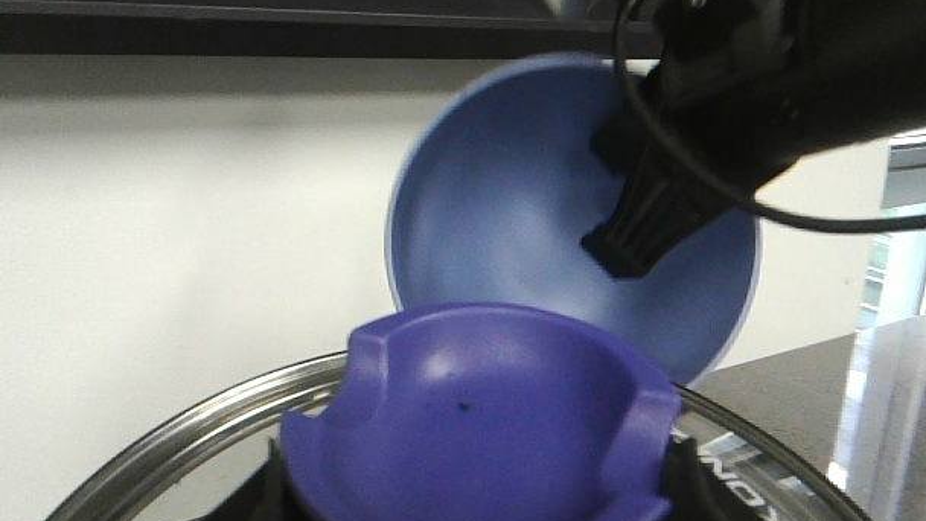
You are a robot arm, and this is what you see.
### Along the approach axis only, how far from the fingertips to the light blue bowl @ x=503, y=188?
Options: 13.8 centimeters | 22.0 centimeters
22.0 centimeters

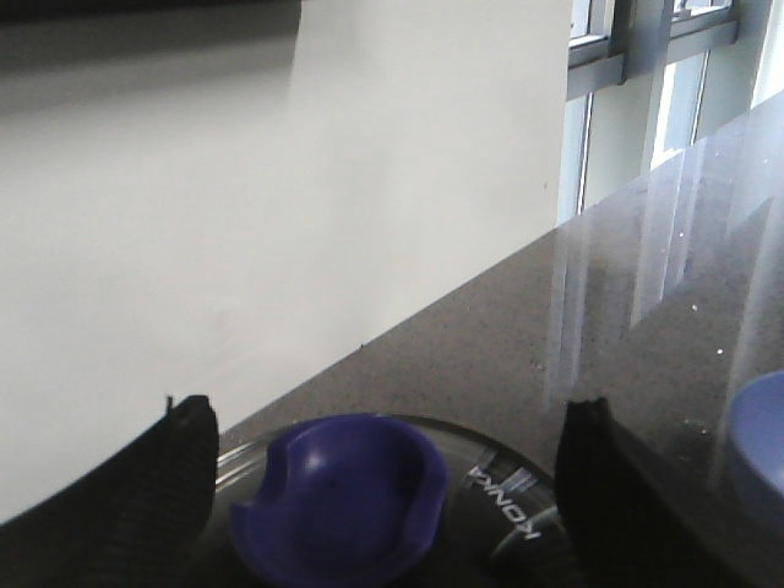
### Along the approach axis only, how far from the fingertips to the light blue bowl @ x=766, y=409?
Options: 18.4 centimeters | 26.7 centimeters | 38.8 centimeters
26.7 centimeters

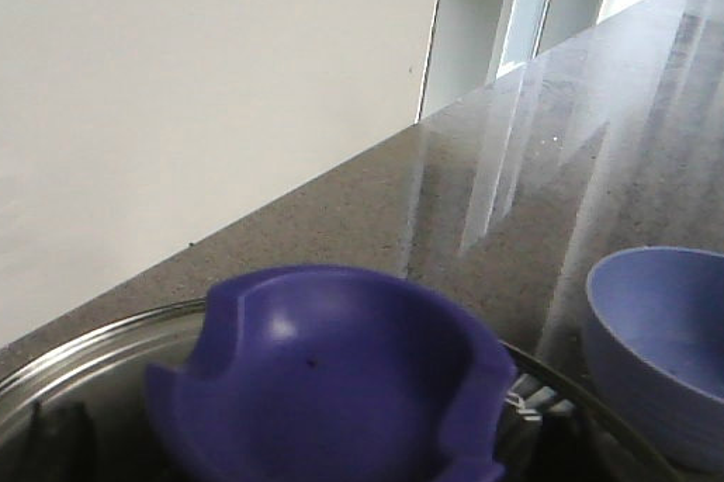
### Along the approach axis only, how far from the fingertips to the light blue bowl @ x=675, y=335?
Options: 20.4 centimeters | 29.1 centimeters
29.1 centimeters

